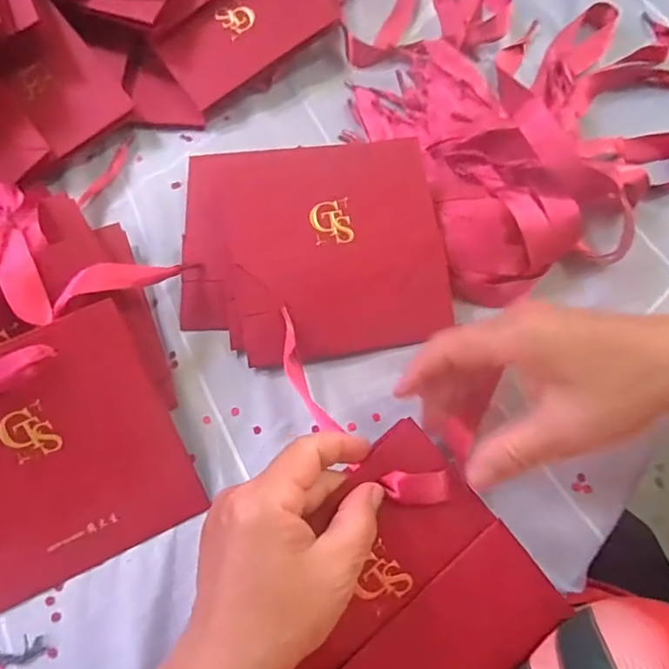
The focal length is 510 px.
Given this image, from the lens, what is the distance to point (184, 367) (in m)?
0.338

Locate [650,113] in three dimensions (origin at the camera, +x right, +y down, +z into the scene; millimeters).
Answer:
(262, -185, 432)

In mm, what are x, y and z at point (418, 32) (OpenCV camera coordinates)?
(73, -268, 449)

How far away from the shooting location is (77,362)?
278 millimetres

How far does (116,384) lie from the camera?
0.287m

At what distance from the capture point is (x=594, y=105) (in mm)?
418

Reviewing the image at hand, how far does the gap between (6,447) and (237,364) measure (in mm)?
139

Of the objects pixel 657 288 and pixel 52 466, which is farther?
pixel 657 288

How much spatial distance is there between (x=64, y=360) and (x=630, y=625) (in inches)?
12.53

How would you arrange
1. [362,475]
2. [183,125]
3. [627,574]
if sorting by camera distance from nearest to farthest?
[362,475]
[183,125]
[627,574]

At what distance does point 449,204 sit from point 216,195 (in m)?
0.163

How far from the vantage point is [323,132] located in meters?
0.415

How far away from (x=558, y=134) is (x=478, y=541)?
0.888 feet

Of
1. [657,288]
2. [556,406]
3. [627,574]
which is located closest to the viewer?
[556,406]

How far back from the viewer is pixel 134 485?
0.973 feet

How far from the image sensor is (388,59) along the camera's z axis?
437 millimetres

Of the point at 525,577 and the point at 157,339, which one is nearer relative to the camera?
the point at 525,577

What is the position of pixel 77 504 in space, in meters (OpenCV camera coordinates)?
(-0.148, 0.097, 0.288)

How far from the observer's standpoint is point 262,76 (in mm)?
424

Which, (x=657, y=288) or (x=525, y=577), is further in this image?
(x=657, y=288)

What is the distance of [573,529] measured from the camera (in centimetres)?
30.6

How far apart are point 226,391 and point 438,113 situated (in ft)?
0.874

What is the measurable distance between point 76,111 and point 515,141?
33.4cm
